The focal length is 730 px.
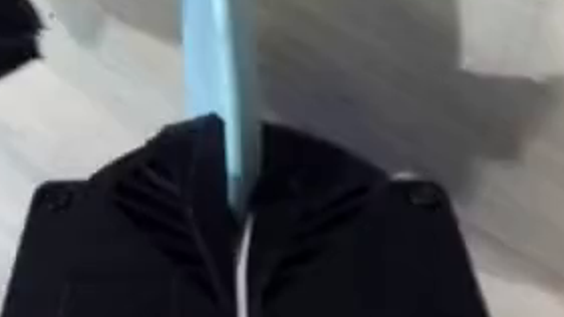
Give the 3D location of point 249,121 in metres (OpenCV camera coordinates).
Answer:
(-0.008, -0.009, 0.175)

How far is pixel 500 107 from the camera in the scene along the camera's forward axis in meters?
0.24

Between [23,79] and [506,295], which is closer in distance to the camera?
[506,295]

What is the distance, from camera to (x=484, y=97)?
241 mm

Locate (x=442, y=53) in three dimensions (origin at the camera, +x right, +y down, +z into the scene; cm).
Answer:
(5.2, -3.5, 24.2)

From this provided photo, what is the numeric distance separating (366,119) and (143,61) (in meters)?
0.10

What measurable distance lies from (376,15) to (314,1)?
2.4cm

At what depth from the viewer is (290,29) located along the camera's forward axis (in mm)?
267

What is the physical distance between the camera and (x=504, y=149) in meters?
0.24

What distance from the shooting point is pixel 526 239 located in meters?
0.25

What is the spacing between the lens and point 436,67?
245mm

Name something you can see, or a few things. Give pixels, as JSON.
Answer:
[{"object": "plate", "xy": [209, 13]}]

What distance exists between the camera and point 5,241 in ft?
1.34

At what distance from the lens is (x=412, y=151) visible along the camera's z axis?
0.26 meters

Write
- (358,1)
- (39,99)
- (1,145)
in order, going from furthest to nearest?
1. (1,145)
2. (39,99)
3. (358,1)

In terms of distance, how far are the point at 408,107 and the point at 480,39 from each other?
1.38 inches

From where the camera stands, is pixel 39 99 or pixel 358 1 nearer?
pixel 358 1

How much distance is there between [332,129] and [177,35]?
0.247ft
